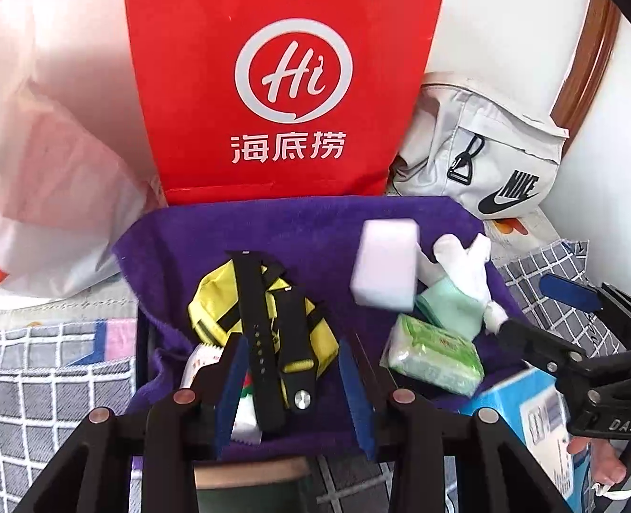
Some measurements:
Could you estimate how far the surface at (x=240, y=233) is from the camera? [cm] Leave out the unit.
25.4
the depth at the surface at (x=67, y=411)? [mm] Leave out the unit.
143
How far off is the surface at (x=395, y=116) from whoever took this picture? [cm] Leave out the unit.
23.1
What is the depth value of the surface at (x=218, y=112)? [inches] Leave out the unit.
7.3
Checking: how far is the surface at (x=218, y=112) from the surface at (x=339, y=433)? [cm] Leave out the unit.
23.5
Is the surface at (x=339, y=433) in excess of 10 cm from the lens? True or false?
True
